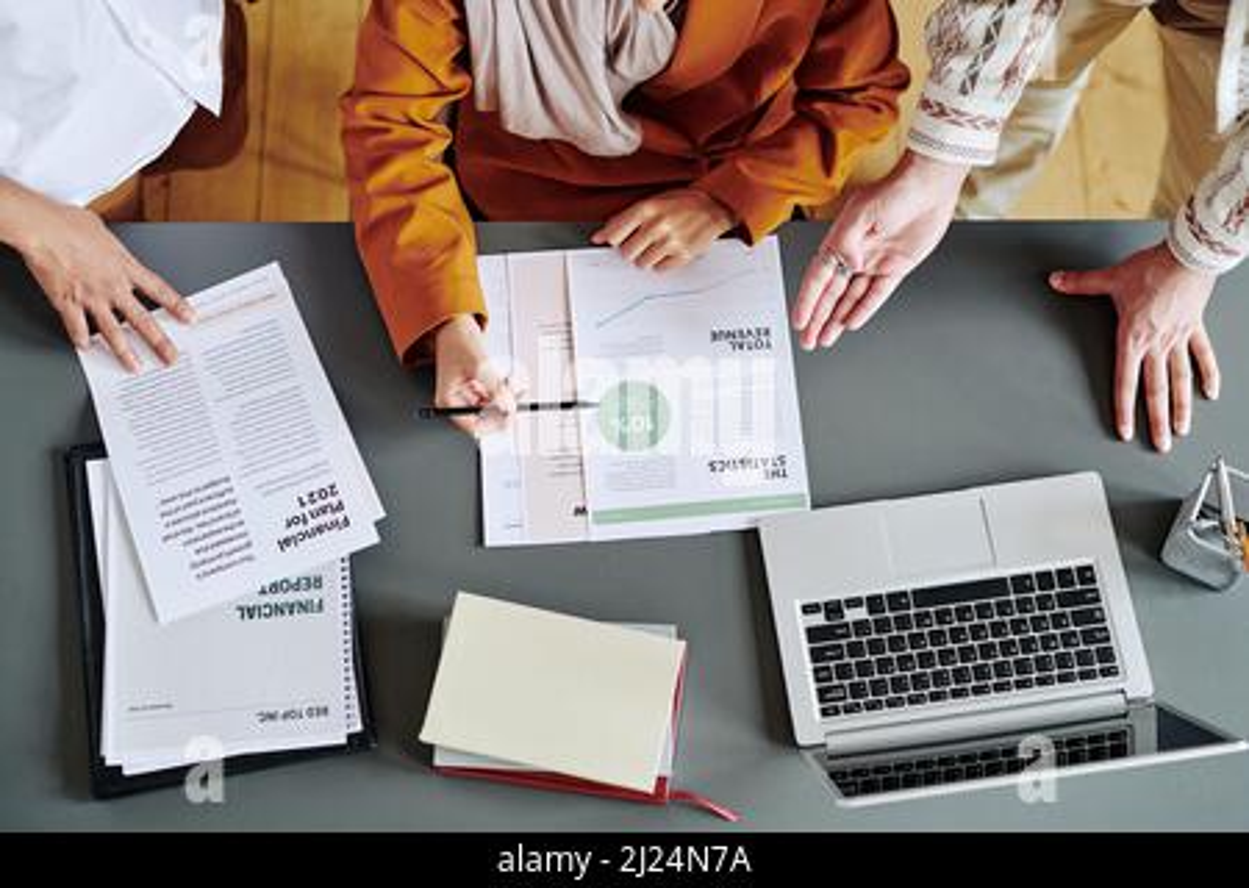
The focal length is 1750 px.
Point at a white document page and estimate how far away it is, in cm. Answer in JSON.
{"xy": [231, 450], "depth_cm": 160.6}
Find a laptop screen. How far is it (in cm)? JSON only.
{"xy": [1025, 756], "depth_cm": 152.1}
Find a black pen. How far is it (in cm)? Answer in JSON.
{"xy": [520, 409], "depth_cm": 163.3}
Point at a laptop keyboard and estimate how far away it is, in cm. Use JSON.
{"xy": [958, 642], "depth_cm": 155.8}
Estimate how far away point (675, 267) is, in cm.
166.5
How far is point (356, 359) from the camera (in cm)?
163.9
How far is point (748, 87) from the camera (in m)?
1.766
